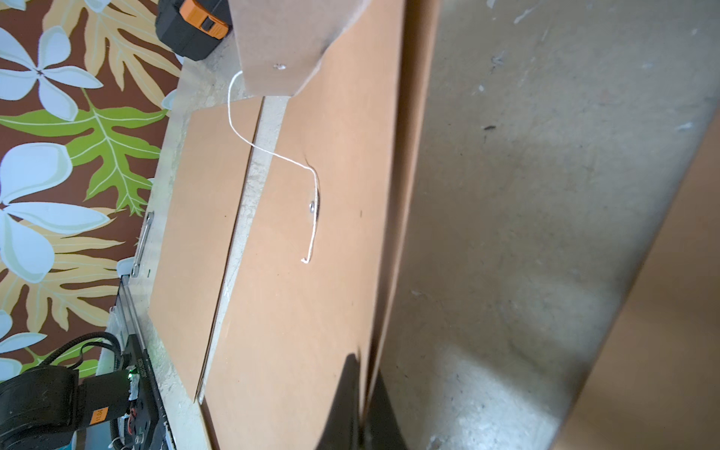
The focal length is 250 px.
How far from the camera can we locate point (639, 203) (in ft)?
0.319

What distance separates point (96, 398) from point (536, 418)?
54.8 cm

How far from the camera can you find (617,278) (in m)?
0.098

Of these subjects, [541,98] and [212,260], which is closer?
[541,98]

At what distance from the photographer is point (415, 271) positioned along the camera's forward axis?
150 mm

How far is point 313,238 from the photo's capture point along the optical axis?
0.198 metres

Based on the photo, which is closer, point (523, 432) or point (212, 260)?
point (523, 432)

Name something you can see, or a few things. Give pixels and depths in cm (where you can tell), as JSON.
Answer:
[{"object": "file bag", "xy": [303, 312]}, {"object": "small round button", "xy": [312, 206], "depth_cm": 20.4}]

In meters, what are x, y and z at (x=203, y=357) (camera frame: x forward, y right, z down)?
(0.298, -0.184, 0.147)

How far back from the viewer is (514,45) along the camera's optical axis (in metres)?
0.133

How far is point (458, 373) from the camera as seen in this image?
0.422 feet

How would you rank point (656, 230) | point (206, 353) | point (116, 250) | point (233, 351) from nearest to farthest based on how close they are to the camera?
point (656, 230) → point (233, 351) → point (206, 353) → point (116, 250)

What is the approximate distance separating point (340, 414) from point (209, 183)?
14.44 inches

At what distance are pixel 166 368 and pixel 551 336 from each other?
47.3 cm

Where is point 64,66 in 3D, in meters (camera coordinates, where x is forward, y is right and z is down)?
(0.464, -0.541, -0.271)

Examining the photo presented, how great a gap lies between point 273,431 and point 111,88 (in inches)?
26.65

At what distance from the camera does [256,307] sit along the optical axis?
0.243 metres

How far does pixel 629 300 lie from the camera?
3.71 inches
